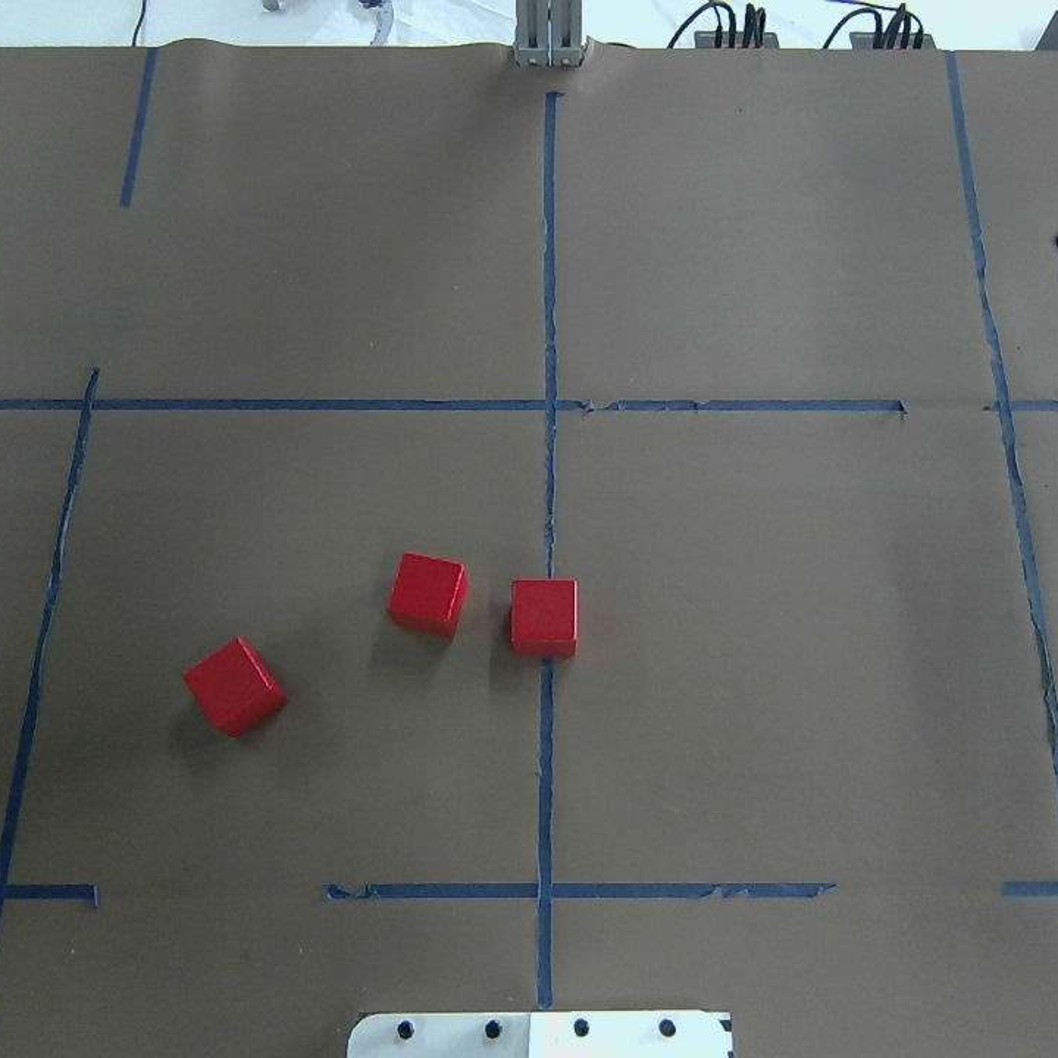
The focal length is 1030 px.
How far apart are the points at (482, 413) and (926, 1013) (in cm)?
57.7
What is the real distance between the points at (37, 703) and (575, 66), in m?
0.76
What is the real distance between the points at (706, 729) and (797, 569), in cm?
15.4
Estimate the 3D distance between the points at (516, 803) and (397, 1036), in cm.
17.7
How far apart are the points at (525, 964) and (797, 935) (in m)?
0.20
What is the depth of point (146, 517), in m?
0.86
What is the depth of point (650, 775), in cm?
78.8
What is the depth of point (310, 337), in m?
0.92
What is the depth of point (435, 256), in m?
0.95
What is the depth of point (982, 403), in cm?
90.1
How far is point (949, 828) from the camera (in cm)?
77.5
